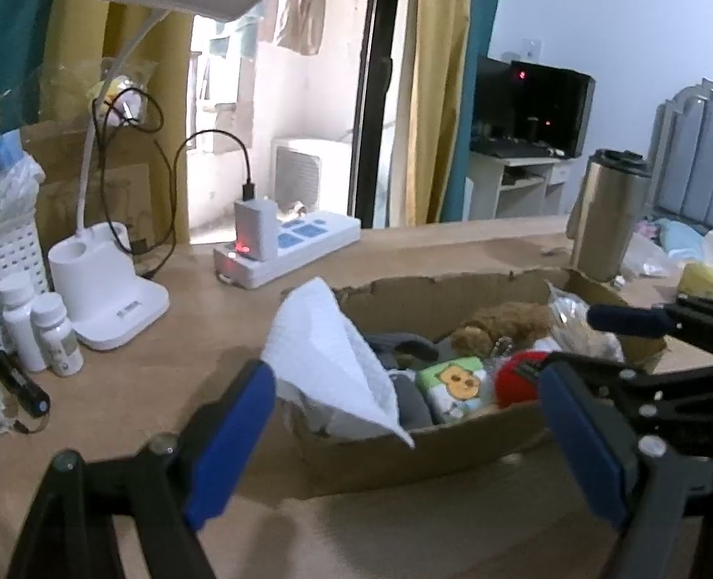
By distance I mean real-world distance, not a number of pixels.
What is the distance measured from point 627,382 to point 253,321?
29.8 centimetres

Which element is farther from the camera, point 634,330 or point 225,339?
point 225,339

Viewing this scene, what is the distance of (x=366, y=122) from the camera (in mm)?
1234

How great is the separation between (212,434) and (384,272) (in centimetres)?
37.0

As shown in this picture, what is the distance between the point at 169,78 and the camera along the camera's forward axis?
41.6cm

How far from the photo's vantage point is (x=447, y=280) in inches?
11.19

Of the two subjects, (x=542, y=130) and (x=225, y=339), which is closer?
(x=225, y=339)

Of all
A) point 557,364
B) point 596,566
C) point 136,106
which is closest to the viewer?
point 557,364

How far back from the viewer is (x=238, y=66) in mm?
2075

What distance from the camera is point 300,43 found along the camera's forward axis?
141.9cm

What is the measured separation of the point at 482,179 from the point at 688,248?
96.9 cm

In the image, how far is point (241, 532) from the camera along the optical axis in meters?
0.173

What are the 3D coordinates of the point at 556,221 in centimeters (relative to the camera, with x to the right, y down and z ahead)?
(36.4, -12.2, 63.1)

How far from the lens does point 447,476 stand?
212mm

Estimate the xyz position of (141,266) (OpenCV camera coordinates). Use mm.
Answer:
(-247, -22, 390)

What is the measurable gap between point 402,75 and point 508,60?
1.206 metres

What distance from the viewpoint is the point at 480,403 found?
8.77 inches

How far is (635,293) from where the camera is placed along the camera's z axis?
0.408 m

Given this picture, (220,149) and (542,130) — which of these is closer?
(542,130)

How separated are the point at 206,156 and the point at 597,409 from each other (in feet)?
8.238

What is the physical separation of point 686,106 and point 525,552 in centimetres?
229.2

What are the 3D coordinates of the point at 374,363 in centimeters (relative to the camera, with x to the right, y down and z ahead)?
(1.0, 4.4, 22.5)

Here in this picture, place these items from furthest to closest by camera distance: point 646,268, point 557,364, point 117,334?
point 646,268
point 117,334
point 557,364
